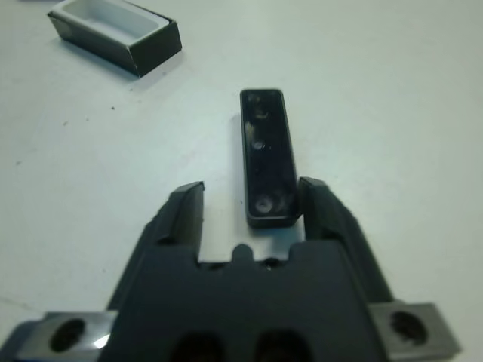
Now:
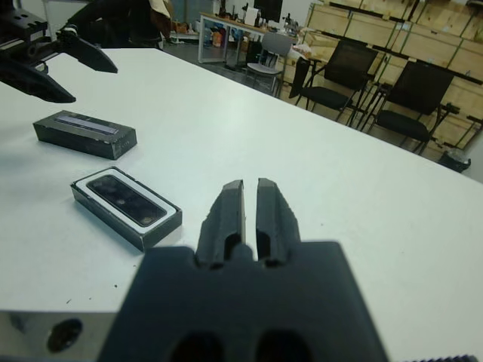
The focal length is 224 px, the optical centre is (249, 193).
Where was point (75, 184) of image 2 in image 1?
[52, 10]
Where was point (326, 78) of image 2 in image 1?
out of view
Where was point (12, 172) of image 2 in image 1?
[0, 28]
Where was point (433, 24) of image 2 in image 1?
out of view
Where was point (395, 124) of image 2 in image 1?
out of view
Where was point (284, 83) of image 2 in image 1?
out of view
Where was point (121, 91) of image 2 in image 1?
out of view
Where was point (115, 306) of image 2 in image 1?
[114, 124]
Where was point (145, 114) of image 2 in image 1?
out of view
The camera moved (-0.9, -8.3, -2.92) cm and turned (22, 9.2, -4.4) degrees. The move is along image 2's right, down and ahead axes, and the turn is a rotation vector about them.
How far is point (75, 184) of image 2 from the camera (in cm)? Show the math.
Match in image 1: (52, 10)
Lens distortion: too large to triangulate
Estimated depth: about 22.5 cm
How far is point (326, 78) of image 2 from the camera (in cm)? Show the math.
Match in image 1: out of view, so can't triangulate
Estimated depth: about 246.2 cm
